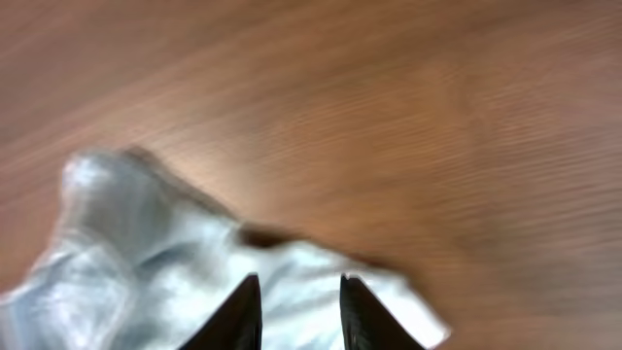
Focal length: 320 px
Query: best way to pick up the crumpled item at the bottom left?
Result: Pinch a raised fold, lift gently
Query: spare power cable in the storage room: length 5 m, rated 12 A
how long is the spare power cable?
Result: The spare power cable is 5 m long.
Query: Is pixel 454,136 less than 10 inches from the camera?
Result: Yes
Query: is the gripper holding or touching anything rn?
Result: The fingers are open over the pale fabric with nothing clearly gripped, and I can't tell if the tips are touching it.
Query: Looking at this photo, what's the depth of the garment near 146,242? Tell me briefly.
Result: I'd estimate 8 inches.
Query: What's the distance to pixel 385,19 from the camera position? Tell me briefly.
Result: I'd estimate 6 inches.
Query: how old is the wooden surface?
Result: Can't tell from a photo
